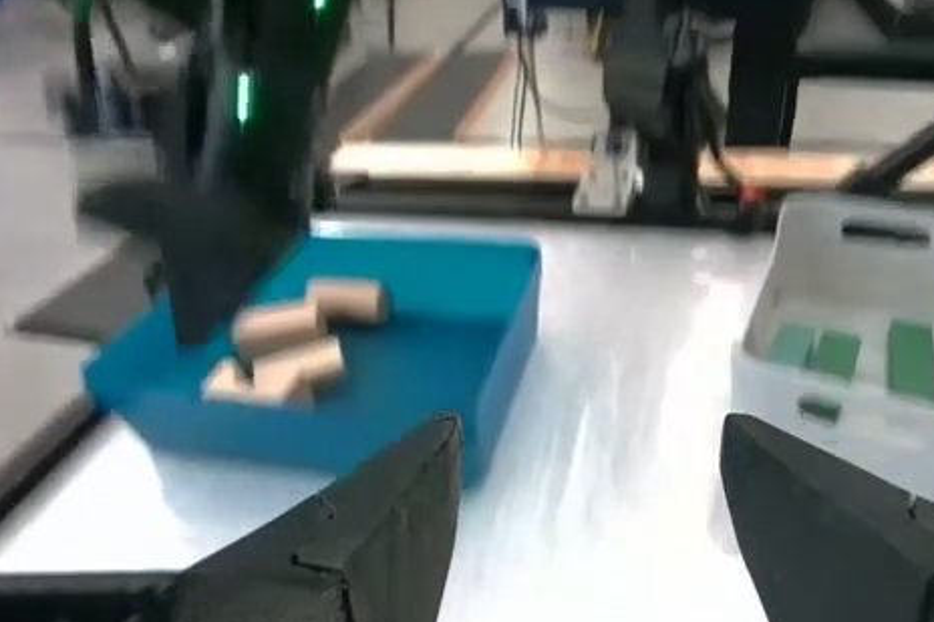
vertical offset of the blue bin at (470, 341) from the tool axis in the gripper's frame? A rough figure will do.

Move 0.12 metres down.

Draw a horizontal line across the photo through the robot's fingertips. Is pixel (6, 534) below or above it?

Pixel (6, 534) appears below the robot's fingertips in the photo.

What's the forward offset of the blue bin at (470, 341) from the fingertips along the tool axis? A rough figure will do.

Estimated 0.36 metres.

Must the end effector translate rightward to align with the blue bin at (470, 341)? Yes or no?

No

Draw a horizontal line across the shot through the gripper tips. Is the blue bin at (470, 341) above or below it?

In the shot, the blue bin at (470, 341) is above the gripper tips.

